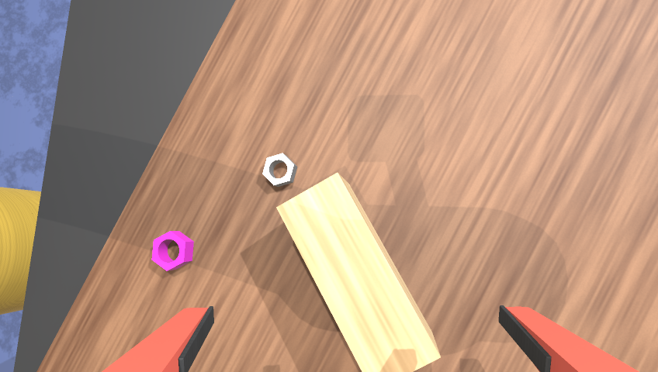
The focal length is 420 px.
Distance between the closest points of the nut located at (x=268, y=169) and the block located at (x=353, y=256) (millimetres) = 16
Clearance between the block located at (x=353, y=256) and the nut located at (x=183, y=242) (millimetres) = 64
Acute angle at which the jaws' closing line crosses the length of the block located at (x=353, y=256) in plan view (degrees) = 61
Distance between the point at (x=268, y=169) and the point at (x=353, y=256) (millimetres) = 77
